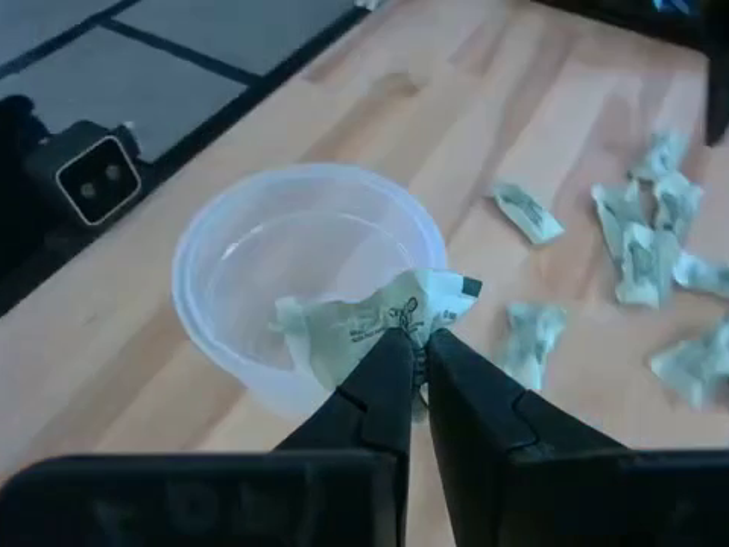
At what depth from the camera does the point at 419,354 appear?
0.333 feet

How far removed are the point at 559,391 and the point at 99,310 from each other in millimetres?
251

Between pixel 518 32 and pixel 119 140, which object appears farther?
pixel 518 32

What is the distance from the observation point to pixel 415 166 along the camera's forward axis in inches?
13.70

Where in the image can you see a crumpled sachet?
[377, 316]

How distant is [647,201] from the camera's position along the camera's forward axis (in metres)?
0.33

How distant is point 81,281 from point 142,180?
0.249 feet

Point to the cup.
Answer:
(309, 274)

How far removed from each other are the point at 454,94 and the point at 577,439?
14.95 inches

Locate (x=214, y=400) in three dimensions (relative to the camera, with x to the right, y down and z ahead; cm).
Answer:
(-7.4, 6.3, 24.8)

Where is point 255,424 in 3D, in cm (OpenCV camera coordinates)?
(-5.2, 7.3, 24.1)

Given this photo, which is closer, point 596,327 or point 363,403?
point 363,403

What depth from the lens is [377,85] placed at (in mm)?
403

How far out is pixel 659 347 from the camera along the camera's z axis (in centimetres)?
26.7

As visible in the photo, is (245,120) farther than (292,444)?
Yes

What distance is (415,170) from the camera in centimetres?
34.5

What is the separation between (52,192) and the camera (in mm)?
271

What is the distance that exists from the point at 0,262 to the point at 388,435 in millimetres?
317

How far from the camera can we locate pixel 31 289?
282 millimetres
